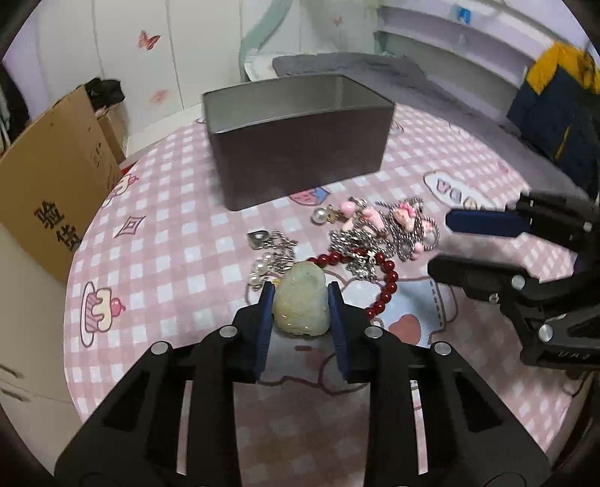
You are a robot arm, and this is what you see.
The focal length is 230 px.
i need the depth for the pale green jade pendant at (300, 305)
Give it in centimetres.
From the lens, the pale green jade pendant at (300, 305) is about 10.6 cm away.

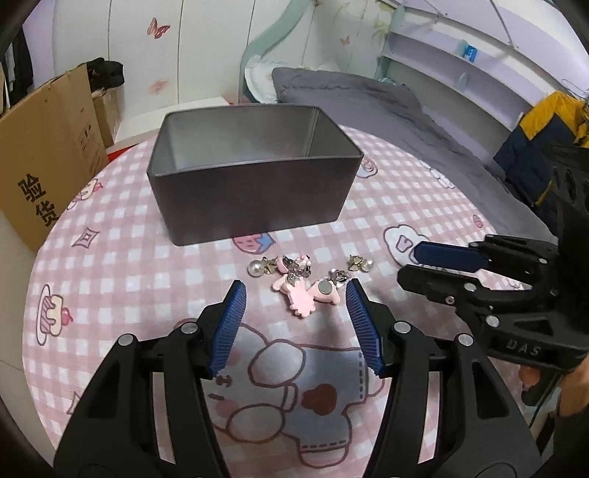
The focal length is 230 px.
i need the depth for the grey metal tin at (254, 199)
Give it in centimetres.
From the lens, the grey metal tin at (254, 199) is about 14.6 cm away.

